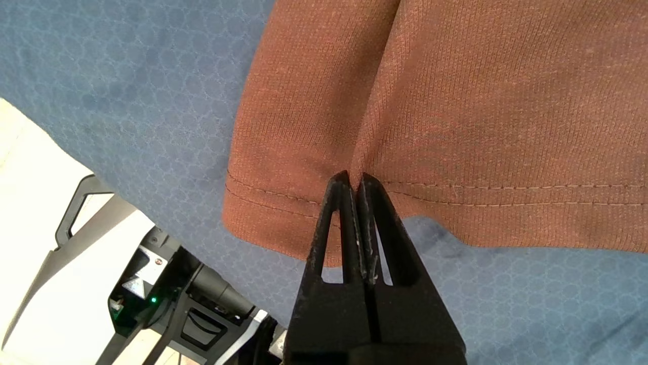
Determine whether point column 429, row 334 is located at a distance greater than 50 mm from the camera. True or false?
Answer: true
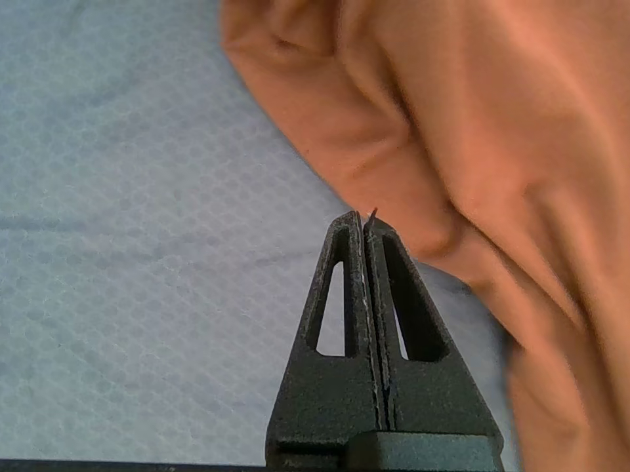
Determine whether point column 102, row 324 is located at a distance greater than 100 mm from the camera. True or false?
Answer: true
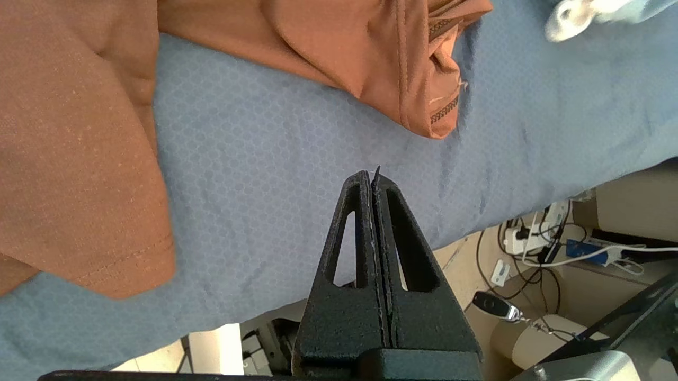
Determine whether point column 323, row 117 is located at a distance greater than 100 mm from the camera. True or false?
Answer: true
